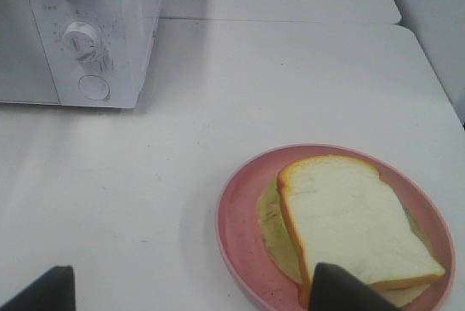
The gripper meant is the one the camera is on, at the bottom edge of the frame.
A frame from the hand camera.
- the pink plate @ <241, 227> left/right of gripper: Right.
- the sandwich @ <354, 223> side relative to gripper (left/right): Right.
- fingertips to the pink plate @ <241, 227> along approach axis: 272 mm.
